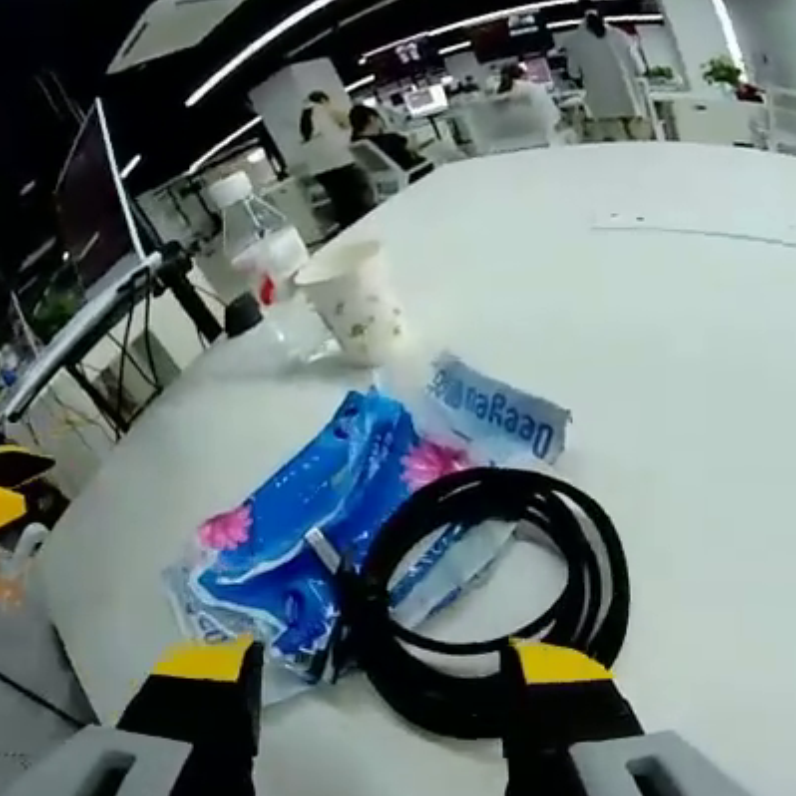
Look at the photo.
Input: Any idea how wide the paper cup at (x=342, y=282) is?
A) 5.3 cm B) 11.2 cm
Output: A)
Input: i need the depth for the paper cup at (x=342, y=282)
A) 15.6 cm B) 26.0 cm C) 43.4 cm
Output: B)
